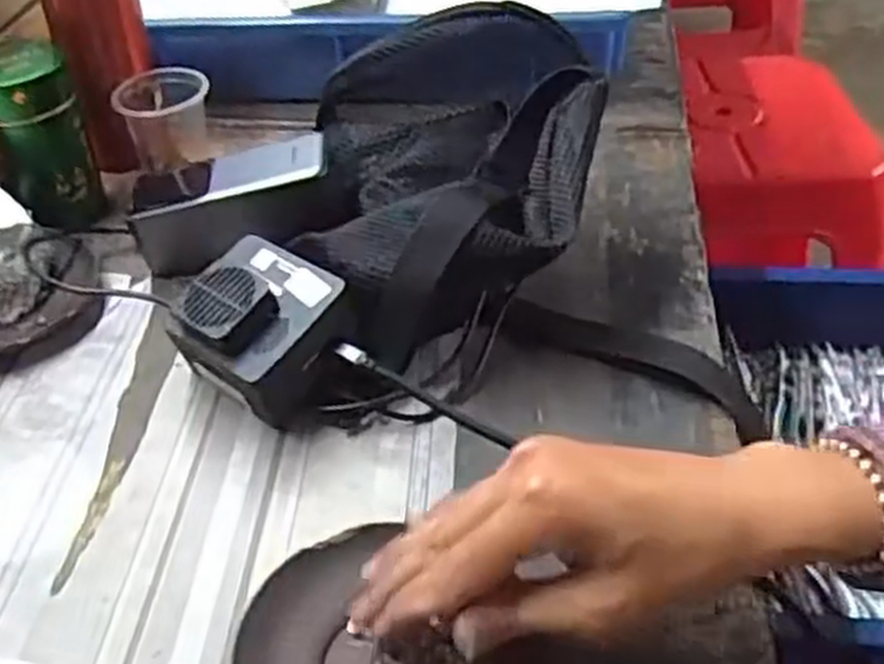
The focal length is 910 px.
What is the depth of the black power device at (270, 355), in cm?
48.0
